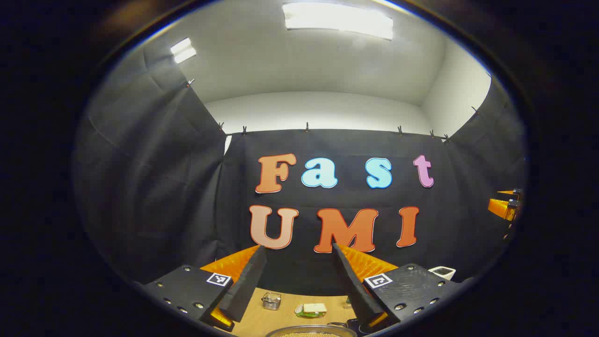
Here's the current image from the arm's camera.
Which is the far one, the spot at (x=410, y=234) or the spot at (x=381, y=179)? the spot at (x=381, y=179)
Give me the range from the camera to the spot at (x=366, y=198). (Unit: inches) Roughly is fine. about 32 inches
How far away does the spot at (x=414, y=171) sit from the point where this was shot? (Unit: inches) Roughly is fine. about 31 inches
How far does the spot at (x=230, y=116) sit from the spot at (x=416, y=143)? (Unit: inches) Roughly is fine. about 86 inches
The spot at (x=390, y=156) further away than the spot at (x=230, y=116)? no
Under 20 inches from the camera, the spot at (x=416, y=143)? no
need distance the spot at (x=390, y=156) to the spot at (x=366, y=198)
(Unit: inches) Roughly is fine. about 16 inches
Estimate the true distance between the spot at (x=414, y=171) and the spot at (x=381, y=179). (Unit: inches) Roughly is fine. about 11 inches
